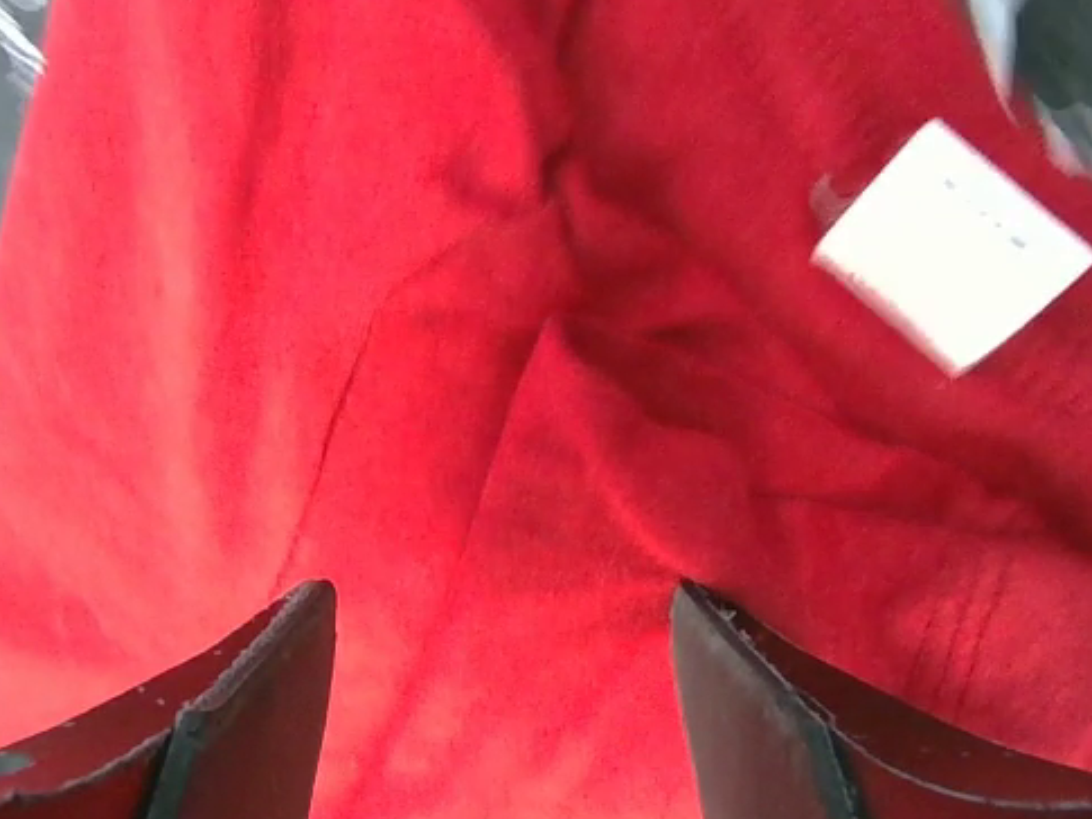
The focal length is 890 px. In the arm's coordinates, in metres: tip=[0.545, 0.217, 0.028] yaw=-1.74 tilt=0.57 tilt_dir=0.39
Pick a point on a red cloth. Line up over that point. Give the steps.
Red cloth: pixel (408, 289)
Where the gripper would land: (506, 595)
Gap right in the picture: about -0.017 m
Gap up in the picture: about 0.051 m
Picture right, in the arm's axes = (cos(yaw), sin(yaw)) = (cos(-1.74), sin(-1.74)) = (-0.168, -0.986)
Picture up, in the arm's axes = (-sin(yaw), cos(yaw)) = (0.986, -0.168)
Move = gap right * picture right + gap up * picture up = -0.017 * (-0.168, -0.986) + 0.051 * (0.986, -0.168) = (0.053, 0.008) m
Goal = tip + move = (0.545, 0.217) + (0.053, 0.008) = (0.598, 0.225) m
Distance to move = sqrt(0.053^2 + 0.008^2) = 0.054 m
Lined up before the move (within 0.02 m)? 0.054 >= 0.02, so no
